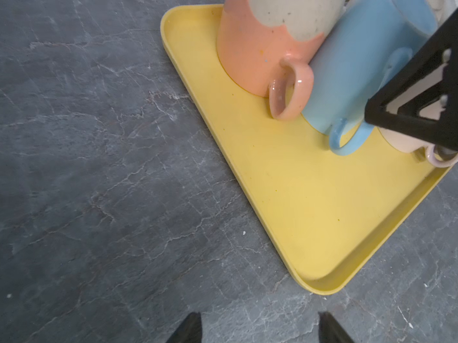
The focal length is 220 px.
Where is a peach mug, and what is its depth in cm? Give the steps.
Position in the image: (263, 55)
Opposite edges: (220, 25), (310, 59)
Size in the image = √((310 - 220)² + (59 - 25)²) = 96 px
Real size ≈ 8.4 cm
Distance = focal length × real size / size in the image = 220 × 8.4 / 96 = 19.2 cm
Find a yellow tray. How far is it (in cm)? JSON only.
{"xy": [330, 204], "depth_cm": 21.4}
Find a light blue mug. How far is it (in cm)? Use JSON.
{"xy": [382, 30], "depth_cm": 15.5}
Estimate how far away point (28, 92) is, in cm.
14.6
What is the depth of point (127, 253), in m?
0.143
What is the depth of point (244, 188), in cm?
17.3
